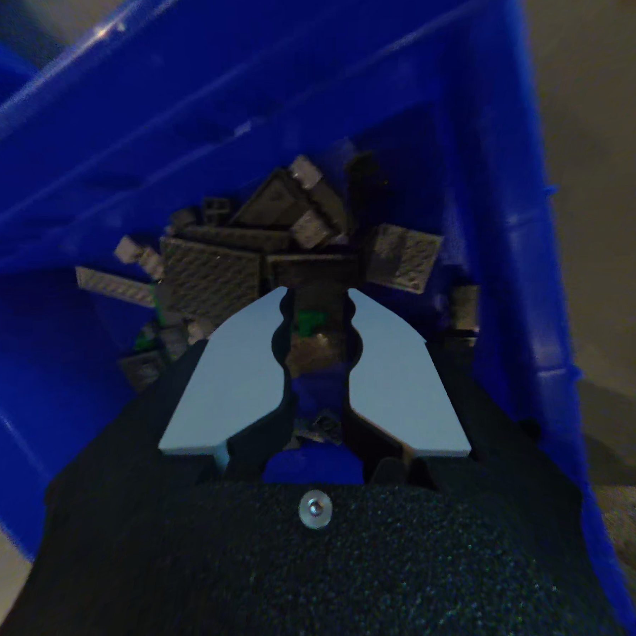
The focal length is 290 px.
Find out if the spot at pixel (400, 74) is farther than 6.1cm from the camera yes
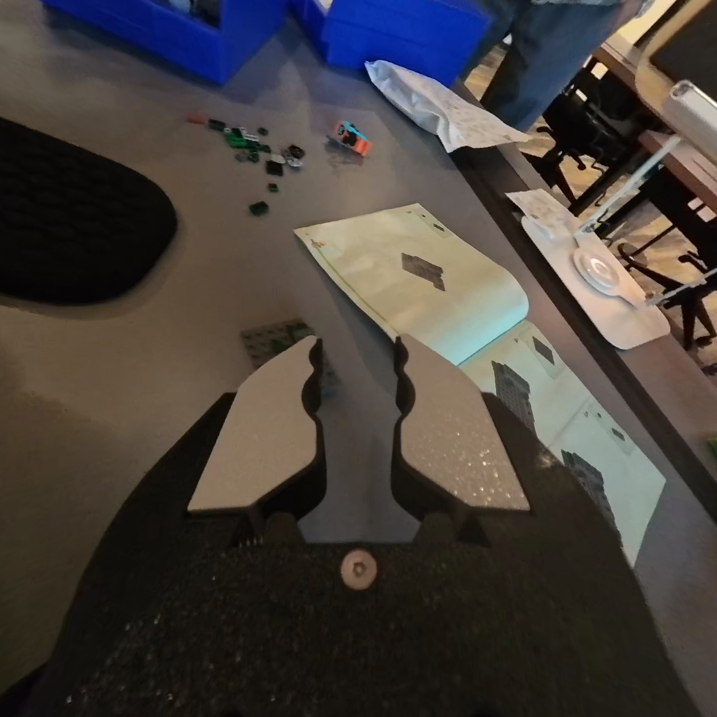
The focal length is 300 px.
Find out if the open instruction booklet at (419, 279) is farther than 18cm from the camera yes
